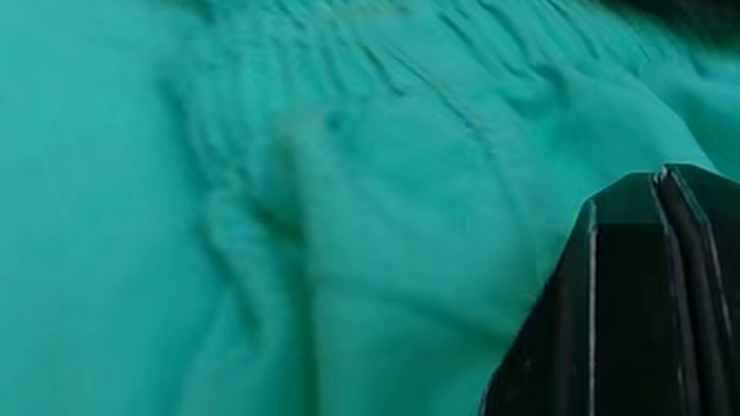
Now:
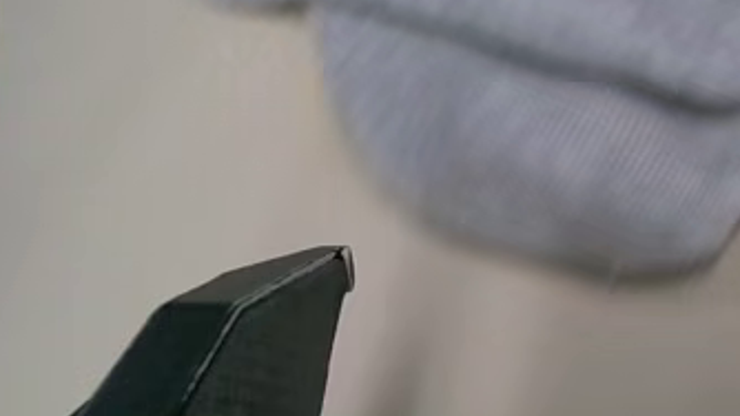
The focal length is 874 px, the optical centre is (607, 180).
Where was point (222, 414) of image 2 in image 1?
on the gripper
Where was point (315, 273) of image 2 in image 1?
on the gripper
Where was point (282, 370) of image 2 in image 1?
on the gripper
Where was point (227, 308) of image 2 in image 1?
on the gripper
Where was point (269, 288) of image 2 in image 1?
on the gripper
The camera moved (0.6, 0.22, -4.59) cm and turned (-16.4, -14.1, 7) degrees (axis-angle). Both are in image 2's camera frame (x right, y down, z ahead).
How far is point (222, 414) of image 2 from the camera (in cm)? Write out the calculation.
Match in image 1: it moves with the camera, so can't triangulate
Depth by eye: about 6.8 cm
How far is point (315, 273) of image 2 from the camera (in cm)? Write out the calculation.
Match in image 1: it moves with the camera, so can't triangulate
Depth by eye: about 9.2 cm
